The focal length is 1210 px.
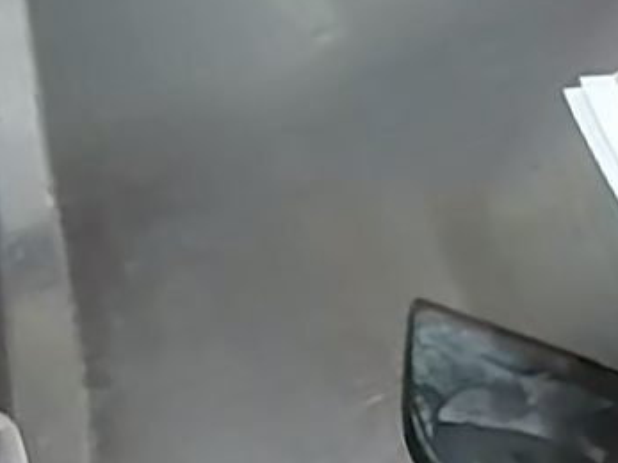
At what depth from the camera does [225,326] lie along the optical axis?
0.396 m

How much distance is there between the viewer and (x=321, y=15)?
0.483m

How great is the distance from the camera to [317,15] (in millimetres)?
482

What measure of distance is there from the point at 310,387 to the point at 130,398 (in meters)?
0.057

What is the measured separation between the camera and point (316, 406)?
380 millimetres

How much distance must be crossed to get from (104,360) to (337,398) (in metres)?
0.076

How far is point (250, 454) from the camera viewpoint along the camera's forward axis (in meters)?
0.371

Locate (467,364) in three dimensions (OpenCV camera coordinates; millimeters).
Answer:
(51, 43, 385)

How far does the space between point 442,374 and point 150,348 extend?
0.310ft

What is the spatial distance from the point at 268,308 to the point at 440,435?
7.2 centimetres

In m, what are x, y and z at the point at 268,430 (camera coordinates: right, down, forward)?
(-0.013, 0.062, 0.376)

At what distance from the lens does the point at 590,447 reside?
368 mm

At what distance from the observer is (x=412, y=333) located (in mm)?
393

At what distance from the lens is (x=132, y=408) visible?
0.377 meters

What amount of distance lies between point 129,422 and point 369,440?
0.246ft

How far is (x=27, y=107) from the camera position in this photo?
1.543 feet

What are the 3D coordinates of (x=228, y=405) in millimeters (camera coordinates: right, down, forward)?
(-25, 55, 380)

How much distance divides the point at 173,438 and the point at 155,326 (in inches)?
1.58
